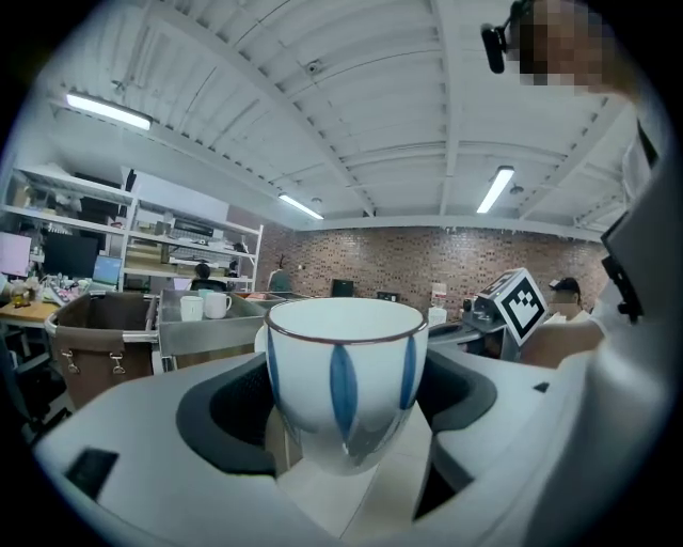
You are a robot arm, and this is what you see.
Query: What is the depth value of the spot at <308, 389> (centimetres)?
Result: 6 centimetres
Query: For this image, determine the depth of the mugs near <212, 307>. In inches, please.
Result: 20 inches
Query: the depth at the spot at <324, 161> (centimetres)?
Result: 187 centimetres
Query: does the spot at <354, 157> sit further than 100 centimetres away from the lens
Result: yep
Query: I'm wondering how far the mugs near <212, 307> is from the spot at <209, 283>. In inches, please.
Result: 33 inches
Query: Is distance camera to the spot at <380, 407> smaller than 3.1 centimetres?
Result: nope
